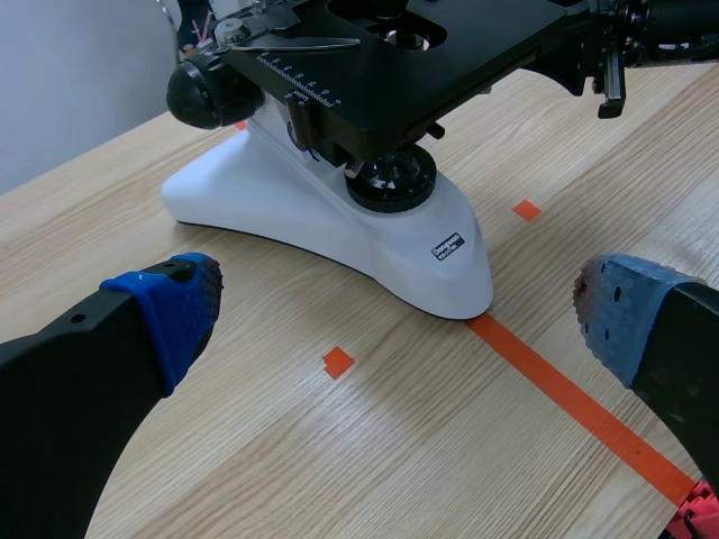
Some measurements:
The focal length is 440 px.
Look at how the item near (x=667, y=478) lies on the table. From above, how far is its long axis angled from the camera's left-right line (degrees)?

approx. 49°

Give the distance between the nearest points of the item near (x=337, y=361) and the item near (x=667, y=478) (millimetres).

approx. 89 millimetres

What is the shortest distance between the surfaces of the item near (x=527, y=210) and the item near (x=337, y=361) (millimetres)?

approx. 196 millimetres

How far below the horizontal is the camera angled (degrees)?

approx. 54°

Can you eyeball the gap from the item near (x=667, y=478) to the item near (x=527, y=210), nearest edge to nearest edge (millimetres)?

approx. 106 millimetres

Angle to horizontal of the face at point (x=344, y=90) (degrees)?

approx. 3°

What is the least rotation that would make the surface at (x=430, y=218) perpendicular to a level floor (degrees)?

approx. 60°

